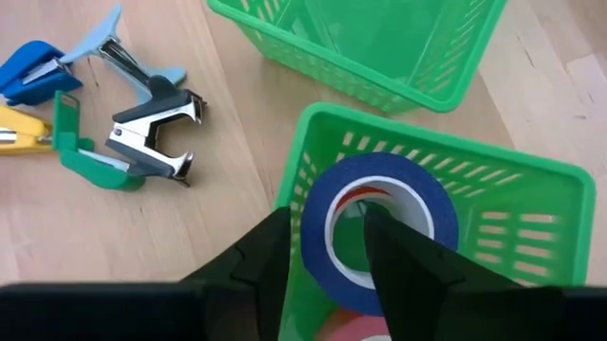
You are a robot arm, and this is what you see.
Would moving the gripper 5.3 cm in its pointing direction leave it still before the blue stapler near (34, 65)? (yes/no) Yes
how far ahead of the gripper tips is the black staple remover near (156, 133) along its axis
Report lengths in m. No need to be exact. Roughly 0.06 m.
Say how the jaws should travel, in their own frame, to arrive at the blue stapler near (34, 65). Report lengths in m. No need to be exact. Measured from the fingertips in the gripper's frame, the blue stapler near (34, 65) lies 0.16 m left, 0.05 m up and 0.08 m forward.
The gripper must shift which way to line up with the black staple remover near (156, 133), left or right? From what I can see, left.
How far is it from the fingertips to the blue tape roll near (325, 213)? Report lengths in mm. About 5 mm from the blue tape roll near (325, 213).
